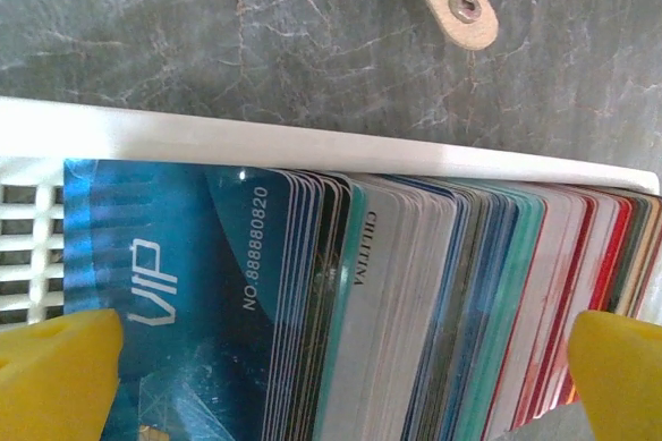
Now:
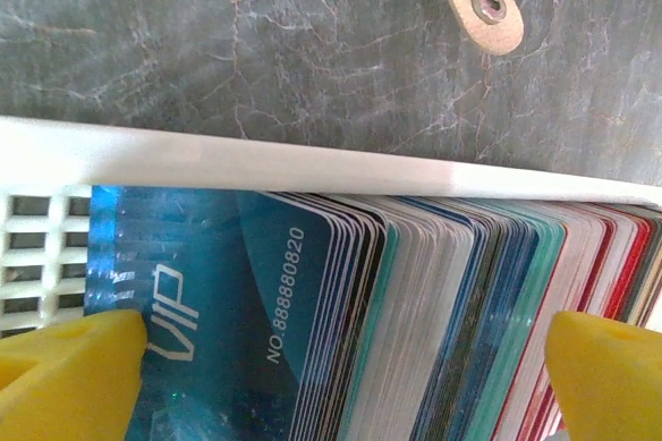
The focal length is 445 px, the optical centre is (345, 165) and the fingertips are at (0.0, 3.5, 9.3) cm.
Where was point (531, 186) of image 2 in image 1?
[512, 167]
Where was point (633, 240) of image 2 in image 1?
[616, 217]
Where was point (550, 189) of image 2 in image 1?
[532, 170]
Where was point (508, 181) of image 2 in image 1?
[490, 162]
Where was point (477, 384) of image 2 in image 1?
[472, 349]
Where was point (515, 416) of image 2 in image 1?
[513, 384]
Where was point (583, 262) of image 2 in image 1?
[566, 236]
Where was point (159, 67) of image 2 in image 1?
[176, 72]
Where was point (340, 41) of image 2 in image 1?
[334, 45]
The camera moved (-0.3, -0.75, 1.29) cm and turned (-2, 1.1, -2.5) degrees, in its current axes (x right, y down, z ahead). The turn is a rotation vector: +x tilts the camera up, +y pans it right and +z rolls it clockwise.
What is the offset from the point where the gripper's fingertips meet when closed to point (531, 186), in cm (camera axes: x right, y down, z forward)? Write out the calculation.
Match in image 1: (512, 167)
Lens distortion: small
Without the rotation = (512, 167) rotated by (2, -1.1, 2.5) degrees = (502, 159)
Disparity in x = 502 - 531 = -29 px
Pixels from centre = 502 - 345 = 157 px
Depth = (focal length × move right - pixels from centre × move ahead) / disparity = (445 × (-0.3) - 157 × 1.29) / (-29) = (-133.5 - 202.53) / (-29) = -336.03 / (-29) = 11.6 cm
Right of the camera = (x - centre x) × depth / focal length = (531 - 345) × 11.6 / 445 = 4.8 cm
Down from the camera = (y - centre y) × depth / focal length = (186 - 165) × 11.6 / 445 = 0.5 cm
From the fingertips = (right, down, depth) - fingertips = (4.8, 0.5, 11.6) - (0.0, 3.5, 9.3) = (4.8, -3.0, 2.3) cm
Would closing now pinch that exact spot? no
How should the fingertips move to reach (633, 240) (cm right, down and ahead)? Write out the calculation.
Match in image 1: (616, 217)
Lens distortion: small
Without the rotation = (616, 217) rotated by (2, -1.1, 2.5) degrees = (601, 212)
Disparity in x = 601 - 633 = -32 px
Pixels from centre = 601 - 345 = 256 px
Depth = (focal length × move right - pixels from centre × move ahead) / disparity = (445 × (-0.3) - 256 × 1.29) / (-32) = (-133.5 - 330.24) / (-32) = -463.74 / (-32) = 14.5 cm
Right of the camera = (x - centre x) × depth / focal length = (633 - 345) × 14.5 / 445 = 9.4 cm
Down from the camera = (y - centre y) × depth / focal length = (240 - 165) × 14.5 / 445 = 2.4 cm
From the fingertips = (right, down, depth) - fingertips = (9.4, 2.4, 14.5) - (0.0, 3.5, 9.3) = (9.4, -1.1, 5.2) cm
Would closing now pinch that exact spot? no
